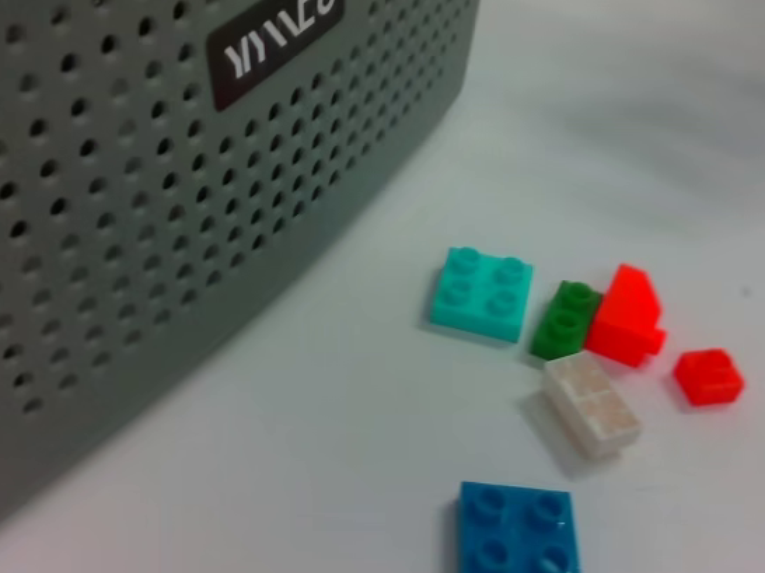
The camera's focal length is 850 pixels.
How broad is the teal block seen at (484, 289)? (Unit: cm)
Somewhere near 3.1 cm.
